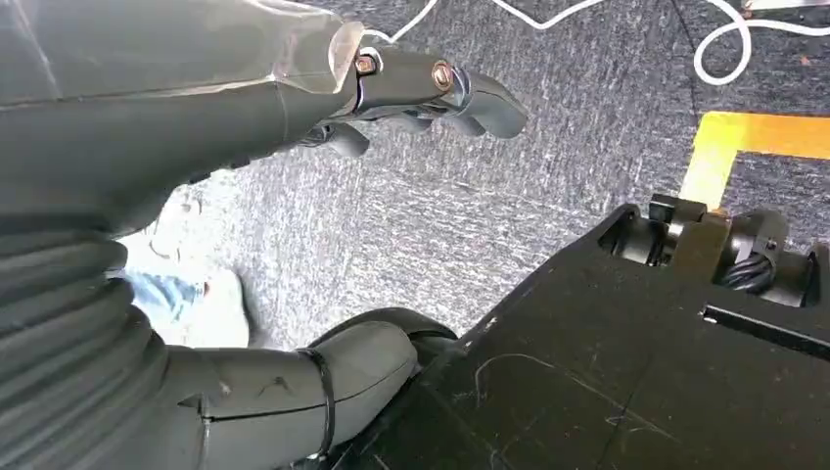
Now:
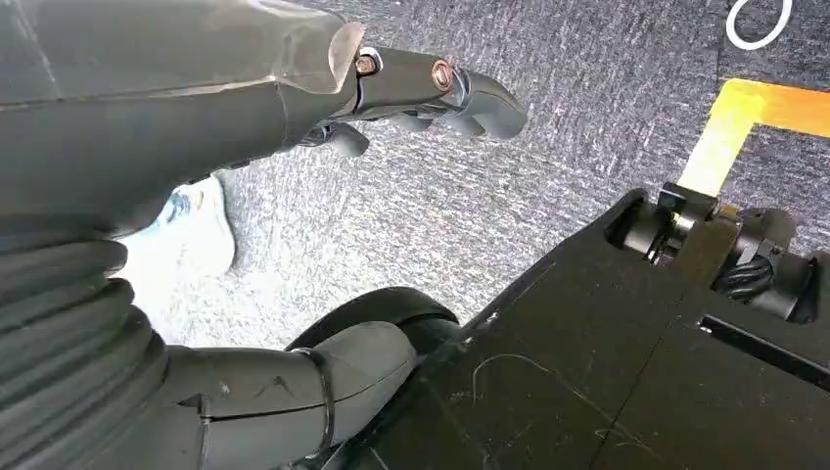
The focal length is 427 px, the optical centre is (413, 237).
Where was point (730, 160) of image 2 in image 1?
[721, 187]
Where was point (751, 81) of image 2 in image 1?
[727, 113]
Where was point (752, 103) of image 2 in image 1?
[732, 132]
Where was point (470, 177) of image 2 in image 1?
[469, 227]
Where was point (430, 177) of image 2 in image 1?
[430, 231]
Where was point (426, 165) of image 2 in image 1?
[425, 220]
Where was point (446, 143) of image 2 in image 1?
[444, 197]
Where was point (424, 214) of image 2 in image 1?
[427, 268]
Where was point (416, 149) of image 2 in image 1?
[414, 205]
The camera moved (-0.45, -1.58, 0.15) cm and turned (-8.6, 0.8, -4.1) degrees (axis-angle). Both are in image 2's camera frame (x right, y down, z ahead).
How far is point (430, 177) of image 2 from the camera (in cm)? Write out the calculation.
In image 1: (430, 231)
Lens distortion: small
Without the rotation = (430, 231) rotated by (8.6, -0.8, 4.1) degrees = (427, 167)
Disparity in y = 167 - 177 = -10 px
Pixels from centre = 167 - 237 = -70 px
Depth = (focal length * move down - pixels from centre * move ahead) / disparity = (427 * (-1.58) - (-70) * 0.15) / (-10) = (-674.66 - (-10.5)) / (-10) = -664.16 / (-10) = 66.4 cm
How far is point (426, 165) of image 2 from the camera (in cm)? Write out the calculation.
In image 1: (425, 220)
Lens distortion: small
Without the rotation = (425, 220) rotated by (8.6, -0.8, 4.1) degrees = (423, 156)
Disparity in y = 156 - 165 = -9 px, too small to triangulate
Depth by eye ~ 67.7 cm
